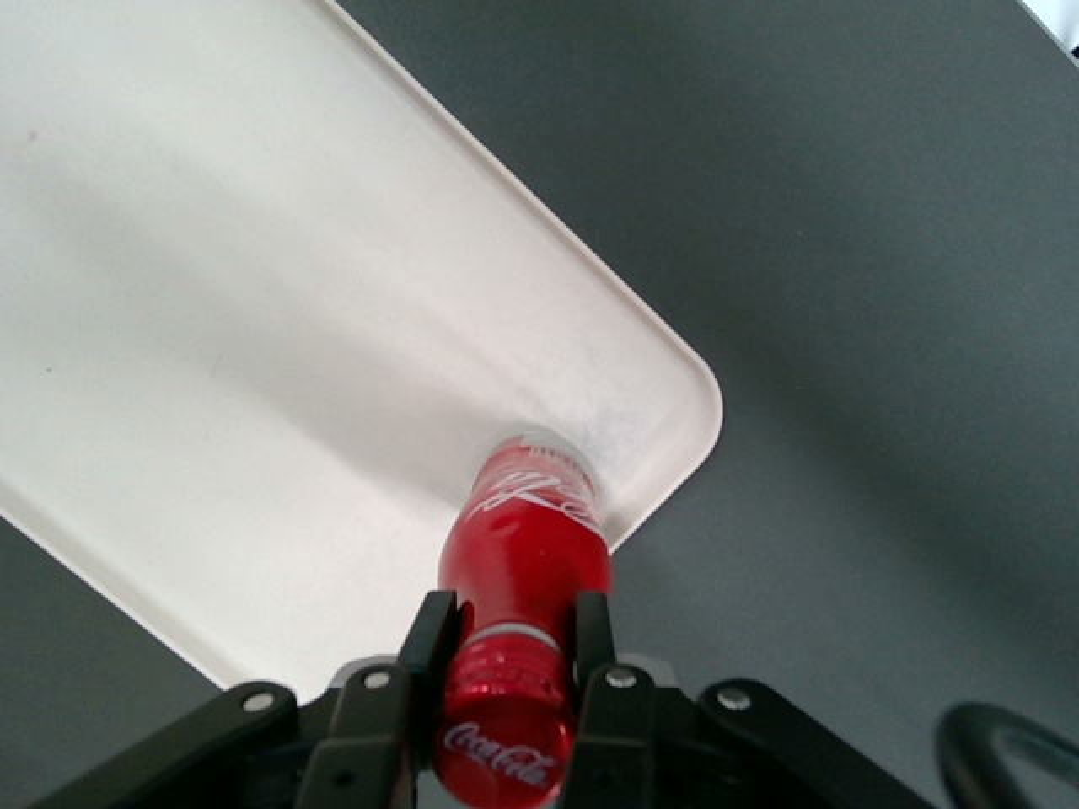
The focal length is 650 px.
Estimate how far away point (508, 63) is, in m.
0.275
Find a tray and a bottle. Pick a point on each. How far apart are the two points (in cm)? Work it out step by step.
Tray: at (287, 302), depth ≈ 28.6 cm
Bottle: at (526, 546), depth ≈ 15.6 cm
Offset in the image plane ≈ 13.6 cm
Depth offset = 28.6 - 15.6 = 13.0 cm
Total distance = sqrt(offset in the image plane^2 + depth offset^2) = sqrt(13.6^2 + 13.0^2) = 18.8 cm
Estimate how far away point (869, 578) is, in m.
0.320
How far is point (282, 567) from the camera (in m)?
0.306
